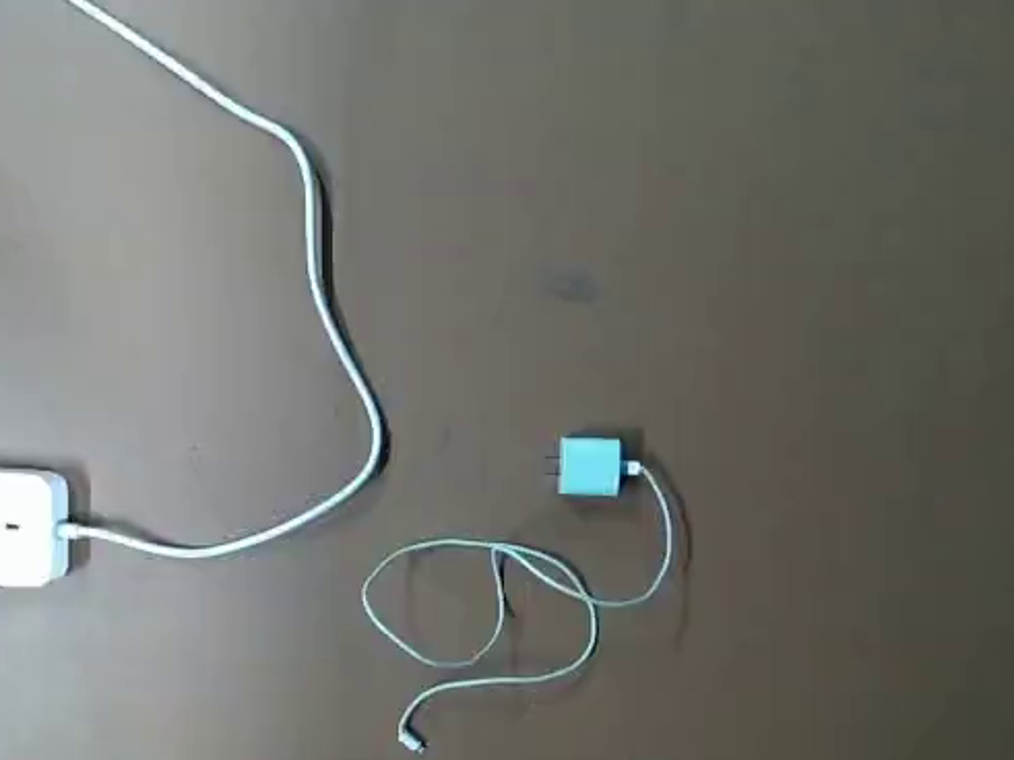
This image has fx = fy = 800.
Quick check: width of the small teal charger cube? Approx. 4.6cm
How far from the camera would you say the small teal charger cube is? Approx. 58.9cm
